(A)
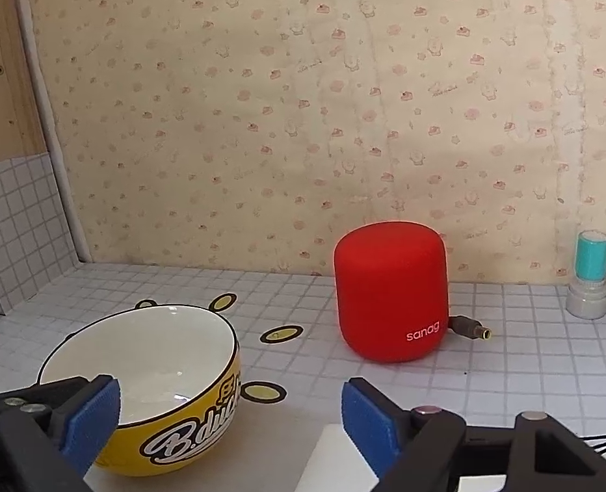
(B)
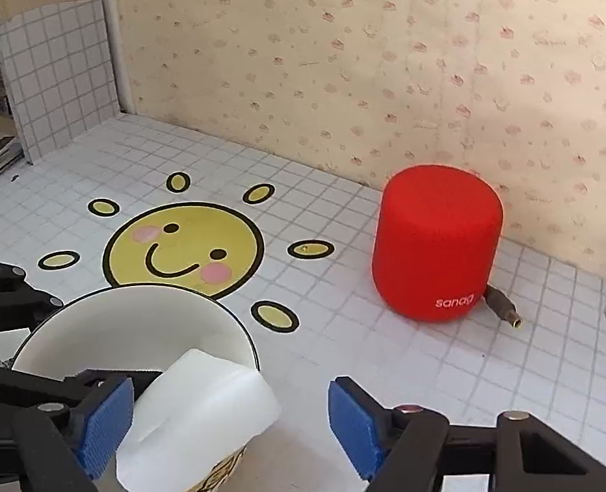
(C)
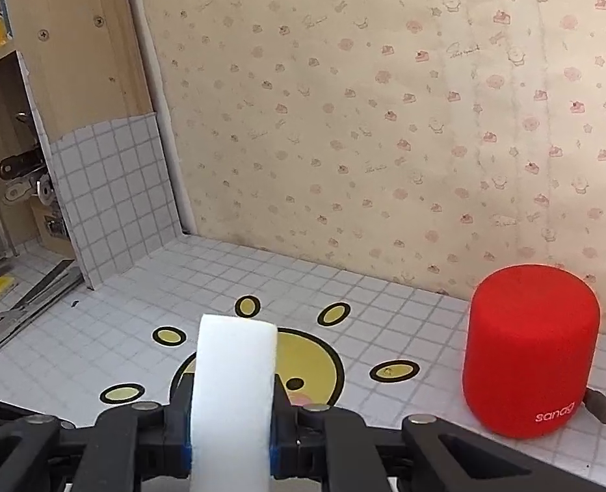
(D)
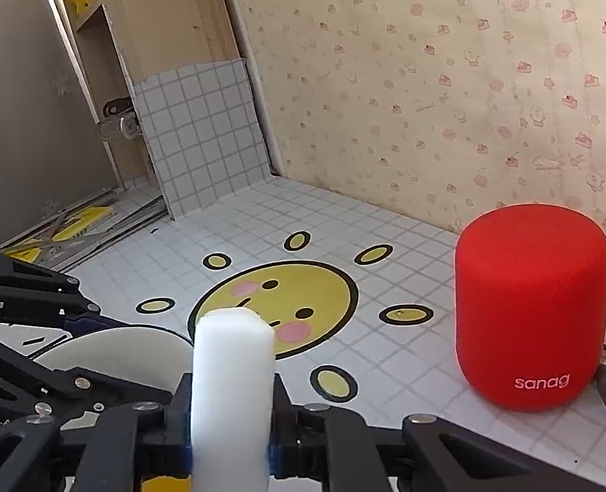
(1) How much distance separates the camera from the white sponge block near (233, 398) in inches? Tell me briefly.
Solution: Approximately 3.9 in.
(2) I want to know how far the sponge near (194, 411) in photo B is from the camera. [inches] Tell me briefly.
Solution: Somewhere near 4.8 in.
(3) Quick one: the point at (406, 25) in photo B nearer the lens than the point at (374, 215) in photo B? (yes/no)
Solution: yes
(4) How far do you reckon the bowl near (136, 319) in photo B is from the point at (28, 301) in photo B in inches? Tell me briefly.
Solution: Around 2.2 in.
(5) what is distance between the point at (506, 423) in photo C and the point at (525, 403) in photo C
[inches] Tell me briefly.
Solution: approx 0.8 in
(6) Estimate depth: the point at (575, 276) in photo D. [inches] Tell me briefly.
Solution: The camera is 6.9 in from the point at (575, 276) in photo D.
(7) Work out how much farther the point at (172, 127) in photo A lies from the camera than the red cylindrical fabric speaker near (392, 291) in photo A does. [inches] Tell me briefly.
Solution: Roughly 6.0 in farther from the camera.
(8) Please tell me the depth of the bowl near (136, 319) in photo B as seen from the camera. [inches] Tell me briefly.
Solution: It's about 9.1 in away.
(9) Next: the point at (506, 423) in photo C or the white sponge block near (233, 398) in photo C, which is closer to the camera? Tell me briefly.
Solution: Going with the white sponge block near (233, 398) in photo C.
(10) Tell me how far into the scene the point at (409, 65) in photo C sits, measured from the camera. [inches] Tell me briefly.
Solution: That's 12.7 in.
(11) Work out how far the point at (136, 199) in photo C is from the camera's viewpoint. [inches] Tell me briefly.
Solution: Maybe 19.5 in.
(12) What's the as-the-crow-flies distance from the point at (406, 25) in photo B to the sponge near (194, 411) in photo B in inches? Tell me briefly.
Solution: Estimated: 12.2 in.
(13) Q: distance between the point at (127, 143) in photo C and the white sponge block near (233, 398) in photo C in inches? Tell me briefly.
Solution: It's about 17.0 in.
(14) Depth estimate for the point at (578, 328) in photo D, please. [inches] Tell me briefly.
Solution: 7.1 in.
